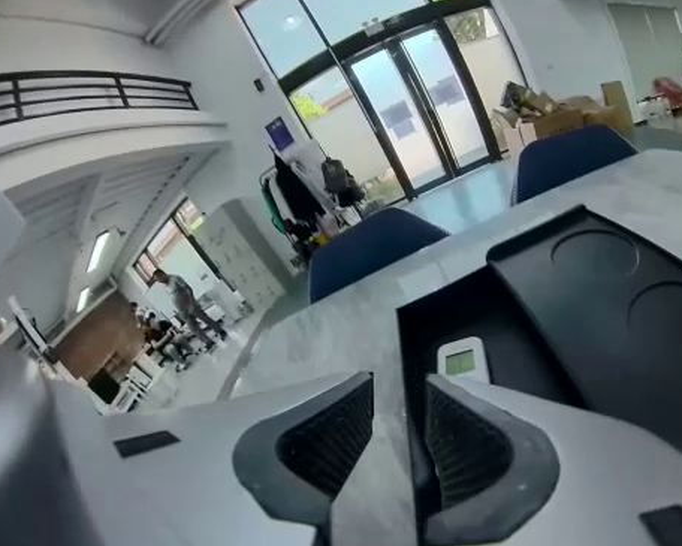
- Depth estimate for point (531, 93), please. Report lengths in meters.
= 1.73
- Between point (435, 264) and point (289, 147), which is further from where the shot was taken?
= point (289, 147)
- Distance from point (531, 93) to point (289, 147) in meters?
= 3.48
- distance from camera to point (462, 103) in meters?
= 2.56
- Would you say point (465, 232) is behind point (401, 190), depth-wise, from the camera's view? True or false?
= false
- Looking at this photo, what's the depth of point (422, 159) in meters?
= 3.16
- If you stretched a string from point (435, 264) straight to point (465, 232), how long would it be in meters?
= 0.11
